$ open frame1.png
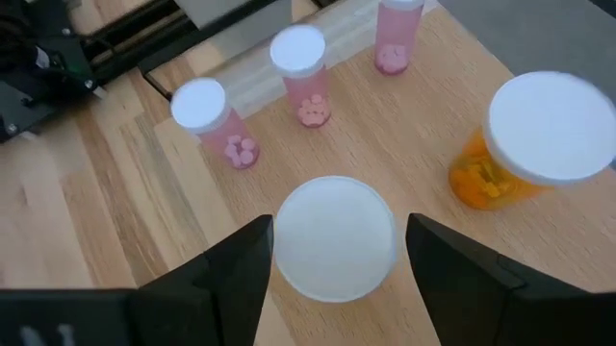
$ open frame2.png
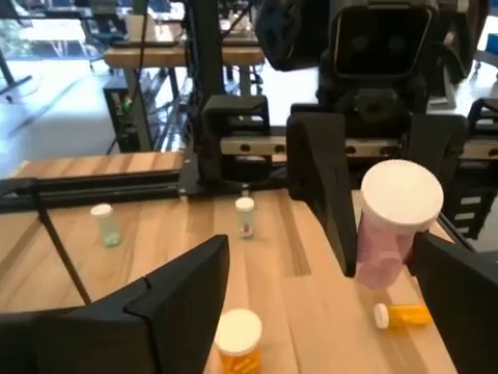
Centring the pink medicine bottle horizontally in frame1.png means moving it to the right.
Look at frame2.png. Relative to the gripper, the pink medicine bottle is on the right.
